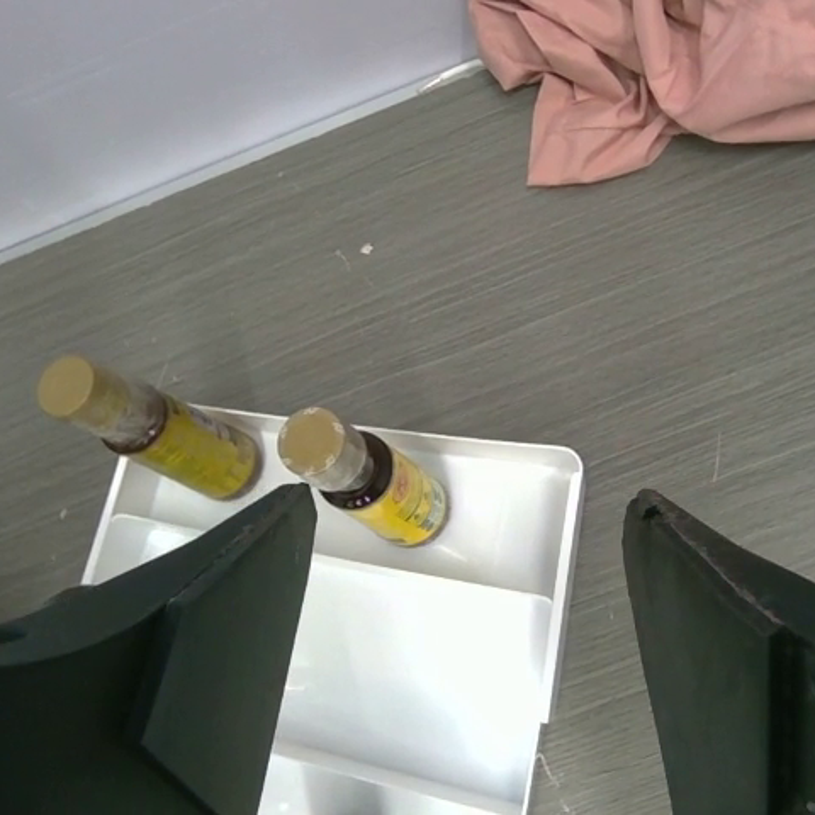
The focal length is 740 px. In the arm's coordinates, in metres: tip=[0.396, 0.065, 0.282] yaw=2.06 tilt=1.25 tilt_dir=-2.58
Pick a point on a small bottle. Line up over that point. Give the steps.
Small bottle: at (367, 479)
Going straight down, the gripper lands at: (573, 623)
Gap right in the image ≈ -0.076 m
Gap up in the image ≈ 0.052 m
Image right, in the arm's axes = (cos(yaw), sin(yaw)) = (cos(2.06), sin(2.06)) = (-0.470, 0.883)
Image up, in the arm's axes = (-sin(yaw), cos(yaw)) = (-0.883, -0.470)
Move = gap right × image right + gap up × image up = -0.076 × (-0.470, 0.883) + 0.052 × (-0.883, -0.470) = (-0.010, -0.092) m
New position = tip + move = (0.396, 0.065) + (-0.010, -0.092) = (0.386, -0.027) m
Length of the move = √((-0.010)² + (-0.092)²) = 0.093 m
Lined up before the move (within 0.02 m)? 0.093 ≥ 0.02, so no
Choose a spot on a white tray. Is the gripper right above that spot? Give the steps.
White tray: at (423, 678)
Going straight down, the gripper lands at: (573, 623)
Gap right in the image ≈ -0.083 m
Gap up in the image ≈ -0.027 m
Image right, in the arm's axes = (cos(yaw), sin(yaw)) = (cos(2.06), sin(2.06)) = (-0.470, 0.883)
Image up, in the arm's axes = (-sin(yaw), cos(yaw)) = (-0.883, -0.470)
Move = gap right × image right + gap up × image up = -0.083 × (-0.470, 0.883) + (-0.027) × (-0.883, -0.470) = (0.063, -0.061) m
New position = tip + move = (0.396, 0.065) + (0.063, -0.061) = (0.459, 0.004) m
Length of the move = √(0.063² + (-0.061)²) = 0.088 m
Lined up (within 0.02 m)? 0.088 ≥ 0.02, so no
